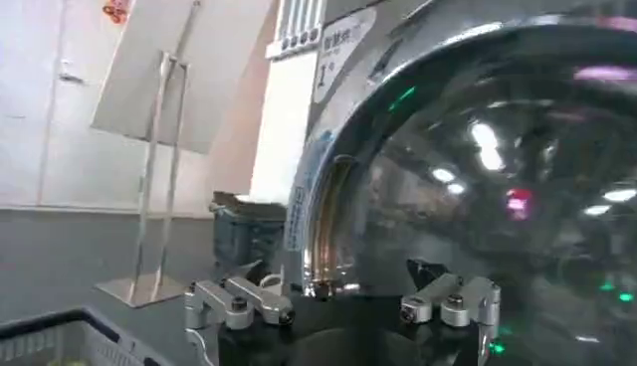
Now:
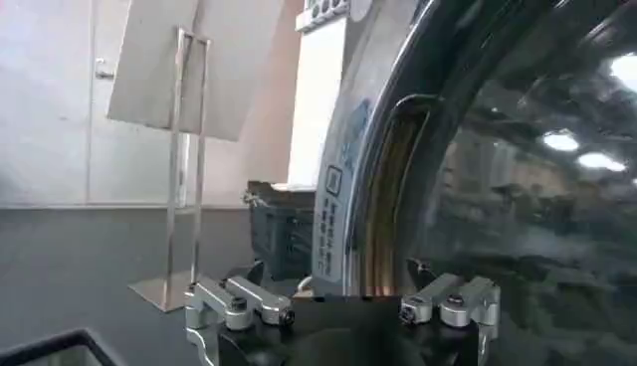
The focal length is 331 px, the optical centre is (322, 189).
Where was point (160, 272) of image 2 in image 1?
[128, 272]
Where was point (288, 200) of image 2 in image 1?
[250, 210]
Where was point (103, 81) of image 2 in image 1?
[66, 83]
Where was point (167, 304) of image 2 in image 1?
[134, 301]
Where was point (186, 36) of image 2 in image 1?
[170, 60]
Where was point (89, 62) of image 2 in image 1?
[52, 62]
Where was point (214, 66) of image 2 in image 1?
[192, 87]
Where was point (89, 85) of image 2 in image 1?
[50, 85]
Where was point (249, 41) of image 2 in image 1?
[225, 67]
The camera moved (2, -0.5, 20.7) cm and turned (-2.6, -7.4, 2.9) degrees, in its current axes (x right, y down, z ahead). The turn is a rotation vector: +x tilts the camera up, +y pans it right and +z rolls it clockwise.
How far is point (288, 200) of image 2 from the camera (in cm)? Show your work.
Match in image 1: (250, 210)
Lens distortion: small
Without the rotation = (250, 210) rotated by (2.6, 7.4, -2.9) degrees = (295, 197)
Parallax in x = 295 - 288 = 7 px, too small to triangulate
Depth ≈ 158.6 cm
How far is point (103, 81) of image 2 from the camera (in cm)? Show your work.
Match in image 1: (66, 83)
Lens distortion: small
Without the rotation = (66, 83) rotated by (2.6, 7.4, -2.9) degrees = (121, 87)
Parallax in x = 121 - 103 = 18 px
Pixels from centre = 121 - 322 = -201 px
Depth = (focal length * move right - pixels from centre * move ahead) / parallax = (331 * 2 - (-201) * 20.7) / 18 = (662 - (-4160.7)) / 18 = 4822.7 / 18 = 267.9 cm
